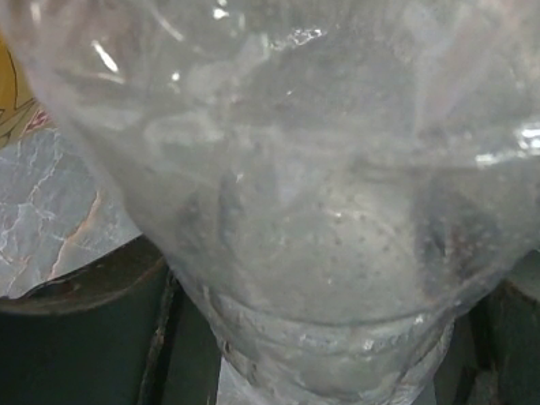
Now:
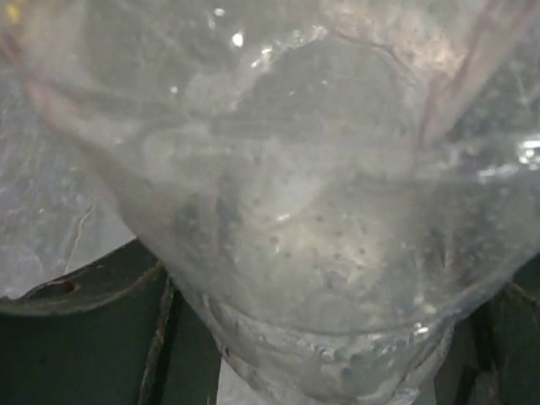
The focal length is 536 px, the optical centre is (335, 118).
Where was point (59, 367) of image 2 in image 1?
on the gripper
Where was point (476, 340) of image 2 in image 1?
on the gripper
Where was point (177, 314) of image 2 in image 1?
on the gripper
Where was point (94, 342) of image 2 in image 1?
on the gripper
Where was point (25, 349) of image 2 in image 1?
on the gripper
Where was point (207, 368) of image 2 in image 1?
on the gripper
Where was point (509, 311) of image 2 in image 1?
on the gripper
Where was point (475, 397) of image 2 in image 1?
on the gripper
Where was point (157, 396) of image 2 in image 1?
on the gripper
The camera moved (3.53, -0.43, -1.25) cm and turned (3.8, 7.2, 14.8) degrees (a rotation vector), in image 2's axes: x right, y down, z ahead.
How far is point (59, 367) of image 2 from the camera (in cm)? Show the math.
In image 1: it moves with the camera, so can't triangulate
Depth: about 5.3 cm
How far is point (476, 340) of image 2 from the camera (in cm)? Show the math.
In image 1: it moves with the camera, so can't triangulate
Depth: about 8.6 cm
